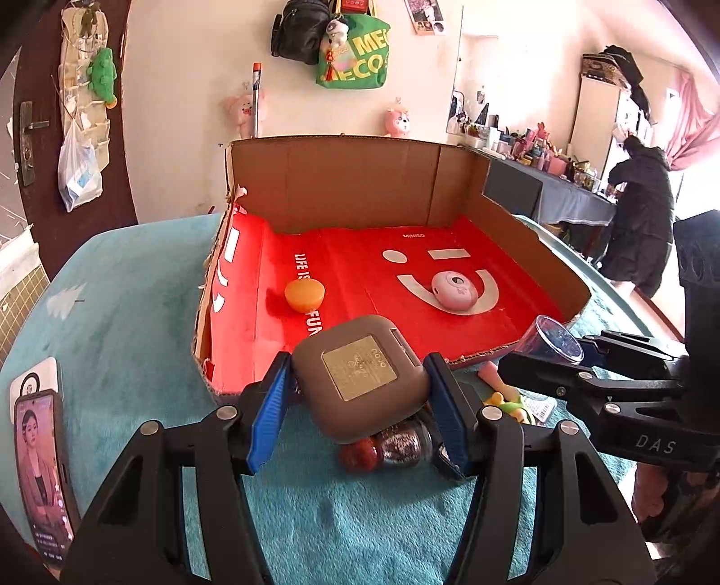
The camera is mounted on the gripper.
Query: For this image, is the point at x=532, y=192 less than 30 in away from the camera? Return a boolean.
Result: false
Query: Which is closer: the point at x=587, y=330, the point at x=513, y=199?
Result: The nearer one is the point at x=587, y=330.
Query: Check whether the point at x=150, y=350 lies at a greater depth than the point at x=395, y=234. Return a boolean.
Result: false
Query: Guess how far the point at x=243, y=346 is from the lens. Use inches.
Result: Depth: 7.8 in.
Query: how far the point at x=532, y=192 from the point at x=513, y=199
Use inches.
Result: It comes to 4.7 in.
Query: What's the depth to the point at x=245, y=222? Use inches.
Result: Roughly 12.6 in.
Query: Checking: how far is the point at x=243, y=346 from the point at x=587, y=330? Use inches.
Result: 15.7 in or so.
